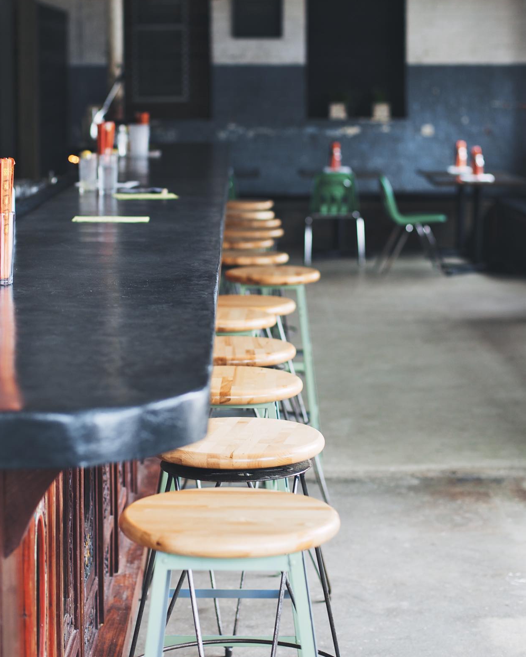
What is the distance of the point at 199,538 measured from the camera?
150cm

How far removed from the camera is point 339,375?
5443 millimetres

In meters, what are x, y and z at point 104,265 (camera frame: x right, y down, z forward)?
(-0.33, -0.13, 2.13)

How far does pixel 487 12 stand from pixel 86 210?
358 inches

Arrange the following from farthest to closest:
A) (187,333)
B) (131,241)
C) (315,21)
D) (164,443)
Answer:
(315,21) → (131,241) → (187,333) → (164,443)

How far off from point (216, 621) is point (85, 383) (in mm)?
1656

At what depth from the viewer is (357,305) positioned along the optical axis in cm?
763

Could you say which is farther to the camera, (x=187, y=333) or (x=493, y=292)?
(x=493, y=292)

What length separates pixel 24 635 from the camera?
4.65ft

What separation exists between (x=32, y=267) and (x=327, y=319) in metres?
5.08

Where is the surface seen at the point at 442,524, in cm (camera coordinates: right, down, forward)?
(60, 65, 334)

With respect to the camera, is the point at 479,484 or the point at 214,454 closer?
the point at 214,454

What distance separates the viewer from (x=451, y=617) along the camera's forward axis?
8.77 feet

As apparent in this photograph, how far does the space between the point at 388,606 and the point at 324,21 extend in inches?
380

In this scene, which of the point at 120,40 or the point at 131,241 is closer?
the point at 131,241

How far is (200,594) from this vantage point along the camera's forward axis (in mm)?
1914

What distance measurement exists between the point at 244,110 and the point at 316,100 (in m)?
0.87

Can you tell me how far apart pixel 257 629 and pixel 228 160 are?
165 inches

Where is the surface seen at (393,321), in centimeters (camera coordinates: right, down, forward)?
(90, -5, 697)

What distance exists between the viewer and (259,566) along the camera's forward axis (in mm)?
1495

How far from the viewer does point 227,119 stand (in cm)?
1142

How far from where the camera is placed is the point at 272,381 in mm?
2389

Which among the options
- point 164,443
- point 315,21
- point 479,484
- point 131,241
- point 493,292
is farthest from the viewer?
point 315,21
